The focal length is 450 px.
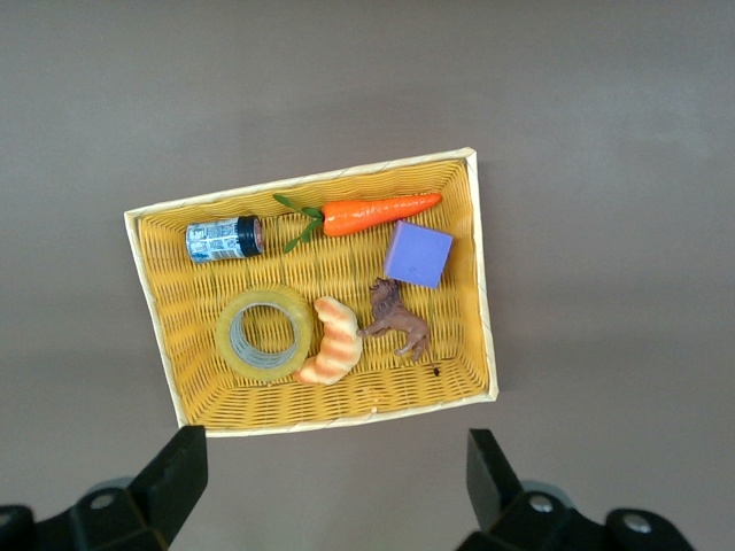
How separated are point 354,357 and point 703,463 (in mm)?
503

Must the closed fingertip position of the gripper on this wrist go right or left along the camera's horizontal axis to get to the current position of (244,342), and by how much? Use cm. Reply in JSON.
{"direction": "left", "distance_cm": 14.8}

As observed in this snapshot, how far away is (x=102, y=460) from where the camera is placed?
612 mm

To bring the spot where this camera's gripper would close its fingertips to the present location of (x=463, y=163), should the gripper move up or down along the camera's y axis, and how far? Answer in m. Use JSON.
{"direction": "up", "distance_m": 0.183}

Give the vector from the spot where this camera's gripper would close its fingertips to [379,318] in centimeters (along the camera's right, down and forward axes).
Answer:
(2.2, -1.0, 37.2)

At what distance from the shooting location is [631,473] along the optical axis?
0.606m

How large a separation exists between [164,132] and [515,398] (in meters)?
0.556

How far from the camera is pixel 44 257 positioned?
0.561 metres

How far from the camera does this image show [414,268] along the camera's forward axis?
492 mm

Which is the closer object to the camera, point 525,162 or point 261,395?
point 525,162

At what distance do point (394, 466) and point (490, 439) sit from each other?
51.6 centimetres

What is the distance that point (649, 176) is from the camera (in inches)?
21.07

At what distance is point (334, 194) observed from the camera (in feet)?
1.663

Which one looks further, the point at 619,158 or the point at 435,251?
the point at 619,158

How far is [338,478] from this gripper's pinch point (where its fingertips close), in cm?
50.1

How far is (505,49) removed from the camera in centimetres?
51.3

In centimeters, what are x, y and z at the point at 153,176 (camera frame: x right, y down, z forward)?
(-26.6, -12.4, 54.1)

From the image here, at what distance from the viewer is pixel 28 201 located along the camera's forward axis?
1.798ft

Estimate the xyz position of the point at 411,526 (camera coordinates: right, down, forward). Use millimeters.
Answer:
(59, 354, 627)

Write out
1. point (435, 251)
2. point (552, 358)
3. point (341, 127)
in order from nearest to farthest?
point (435, 251) → point (341, 127) → point (552, 358)

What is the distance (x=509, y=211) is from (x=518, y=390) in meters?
0.236

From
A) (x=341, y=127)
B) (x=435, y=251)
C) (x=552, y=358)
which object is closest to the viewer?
(x=435, y=251)

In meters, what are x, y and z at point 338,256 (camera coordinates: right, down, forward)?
(-0.040, -0.026, 0.554)

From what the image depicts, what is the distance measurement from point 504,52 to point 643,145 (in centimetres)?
20.1

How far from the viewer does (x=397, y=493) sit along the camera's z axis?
61.7 centimetres

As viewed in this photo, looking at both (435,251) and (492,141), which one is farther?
(492,141)

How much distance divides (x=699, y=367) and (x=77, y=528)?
2.273 feet
